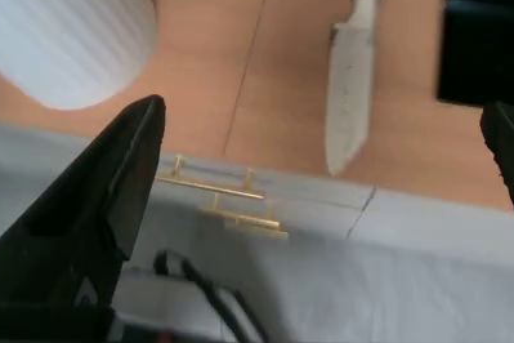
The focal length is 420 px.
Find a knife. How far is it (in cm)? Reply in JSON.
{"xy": [347, 90], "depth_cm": 41.2}
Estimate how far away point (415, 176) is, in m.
0.38
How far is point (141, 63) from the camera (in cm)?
43.2
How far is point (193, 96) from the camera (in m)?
0.43
